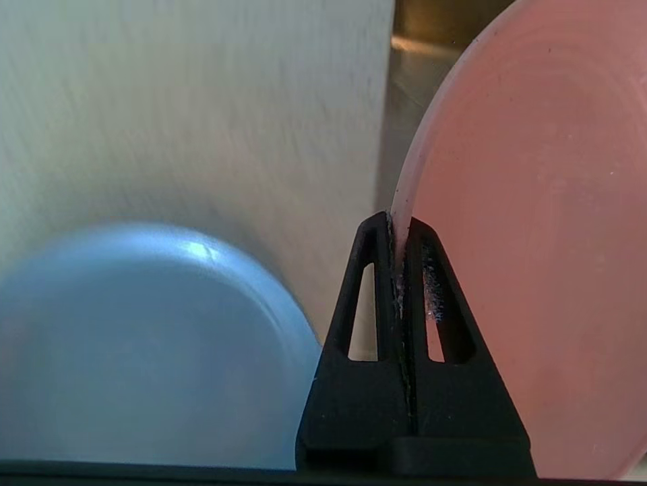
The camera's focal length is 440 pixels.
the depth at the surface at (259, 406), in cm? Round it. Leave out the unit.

29

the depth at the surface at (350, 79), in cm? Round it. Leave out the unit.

28

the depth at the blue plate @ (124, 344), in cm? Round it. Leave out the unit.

26

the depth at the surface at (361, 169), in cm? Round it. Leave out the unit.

29

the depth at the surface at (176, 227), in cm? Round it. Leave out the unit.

26

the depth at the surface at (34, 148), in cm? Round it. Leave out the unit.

24

